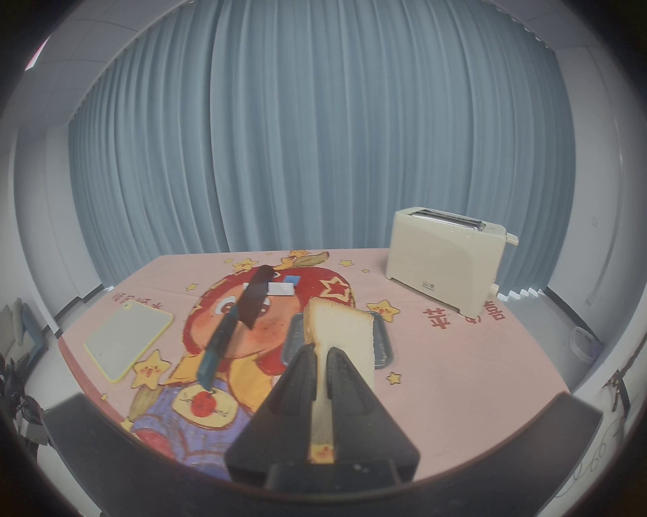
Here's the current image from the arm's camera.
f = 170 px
### Report the depth value at the point at (264,229). (Unit: inches) No need to be exact. Say it as you would aloud.
Forty-three inches

### Farther one, the point at (335,144) or the point at (422,323)?
The point at (335,144)

### Give the 3D distance separating the point at (335,144) and the point at (342,274). (Unit: inches) No need to be exact. Say it as you would aloud.
Thirty inches

### Please compute the straight-line distance between the point at (264,229) and the point at (400,398). (Unit: inches) No need to be exact. Say it as you would aloud.
Forty-four inches

### what's the real distance the point at (187,197) to the point at (193,171)
(Unit: inches) No need to be exact. Say it as you would aloud.
Eight inches

